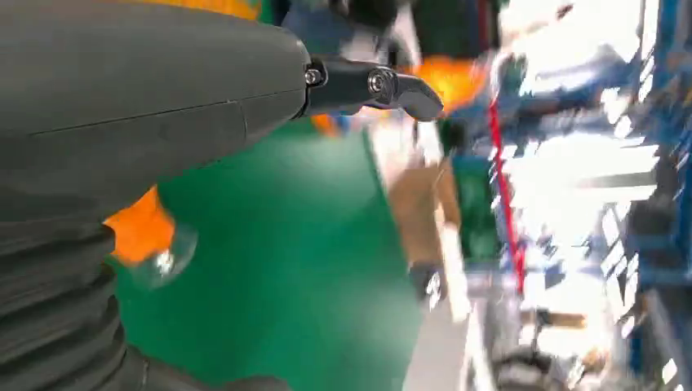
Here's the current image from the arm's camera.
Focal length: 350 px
> Which is closest to the camera between pixel <476, 37> and pixel <456, 69>?
Pixel <456, 69>
> Let me know the depth of pixel <467, 34>.
4.7 ft
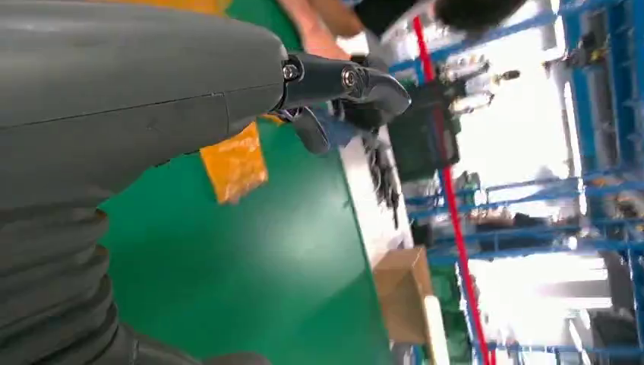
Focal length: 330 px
> Which is closest to the camera between pixel <445, 288> and pixel <307, 27>?
Pixel <307, 27>
> Let me know the depth of pixel <337, 129>.
2.4 ft
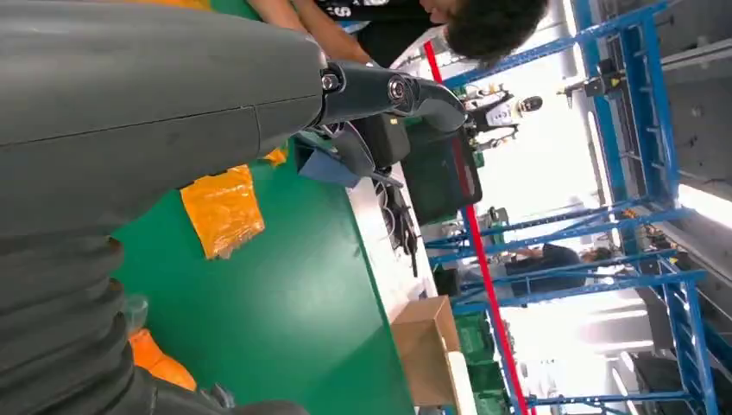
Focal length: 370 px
> Let me know the depth of pixel <439, 368>.
2.7 ft
